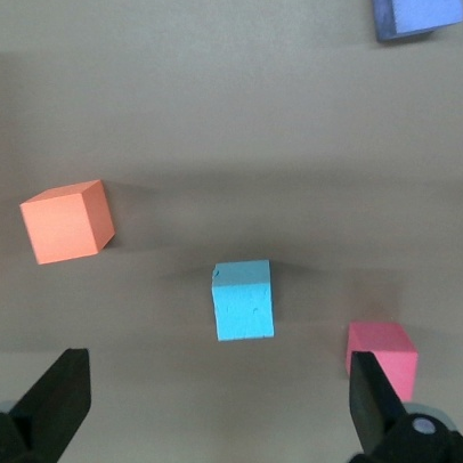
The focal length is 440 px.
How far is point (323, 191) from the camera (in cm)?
47.3
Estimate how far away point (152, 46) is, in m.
0.435
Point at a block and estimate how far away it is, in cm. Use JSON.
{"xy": [67, 218], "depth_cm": 41.5}
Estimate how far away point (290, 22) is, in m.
0.431
